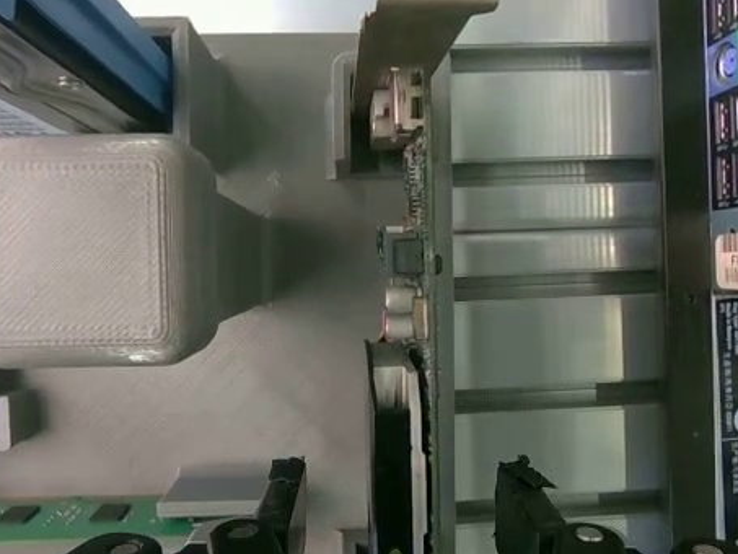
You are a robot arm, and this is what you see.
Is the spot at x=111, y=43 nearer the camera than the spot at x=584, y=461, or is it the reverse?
The spot at x=111, y=43
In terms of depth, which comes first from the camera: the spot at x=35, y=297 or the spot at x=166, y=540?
The spot at x=35, y=297
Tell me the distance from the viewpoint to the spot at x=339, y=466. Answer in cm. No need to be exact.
Approx. 22 cm
